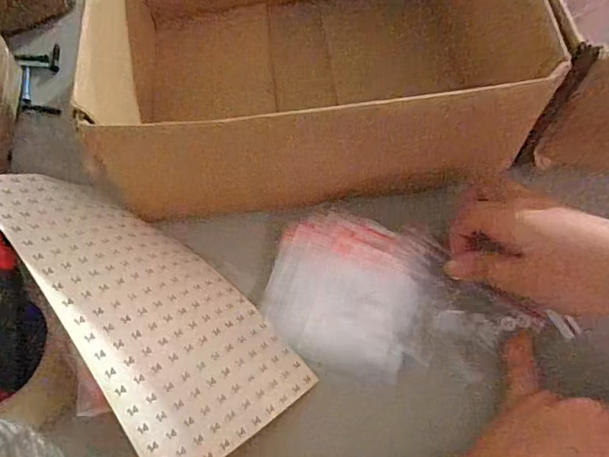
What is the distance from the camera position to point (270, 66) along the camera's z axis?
1.613ft

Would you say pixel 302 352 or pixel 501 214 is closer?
pixel 501 214

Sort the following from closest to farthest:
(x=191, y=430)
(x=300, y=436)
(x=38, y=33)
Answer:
(x=191, y=430) < (x=300, y=436) < (x=38, y=33)

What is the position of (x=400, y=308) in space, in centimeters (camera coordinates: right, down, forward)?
(6.8, 5.7, 35.2)

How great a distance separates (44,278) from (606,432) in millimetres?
314

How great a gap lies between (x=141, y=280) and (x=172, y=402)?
8.3 cm

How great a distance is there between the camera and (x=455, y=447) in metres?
0.310

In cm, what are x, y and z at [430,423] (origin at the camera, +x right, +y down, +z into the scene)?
(8.1, 12.6, 31.9)

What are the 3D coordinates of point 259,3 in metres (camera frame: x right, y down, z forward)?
(-0.044, -0.217, 0.476)

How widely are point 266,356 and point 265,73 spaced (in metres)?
0.291

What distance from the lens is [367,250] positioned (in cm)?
36.9

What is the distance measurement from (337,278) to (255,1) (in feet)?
0.944

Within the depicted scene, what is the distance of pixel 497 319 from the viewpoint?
35.6 centimetres

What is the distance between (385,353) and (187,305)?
0.140 m

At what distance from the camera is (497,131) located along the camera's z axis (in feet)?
1.225

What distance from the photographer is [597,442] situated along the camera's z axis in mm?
250

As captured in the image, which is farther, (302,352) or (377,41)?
(377,41)

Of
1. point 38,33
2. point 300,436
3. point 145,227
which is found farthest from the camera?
point 38,33

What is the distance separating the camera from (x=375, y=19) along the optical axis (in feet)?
1.590

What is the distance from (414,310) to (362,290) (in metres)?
0.039

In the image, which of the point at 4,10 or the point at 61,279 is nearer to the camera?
the point at 61,279

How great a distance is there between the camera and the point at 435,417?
320mm

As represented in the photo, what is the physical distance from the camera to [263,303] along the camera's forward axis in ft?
1.177
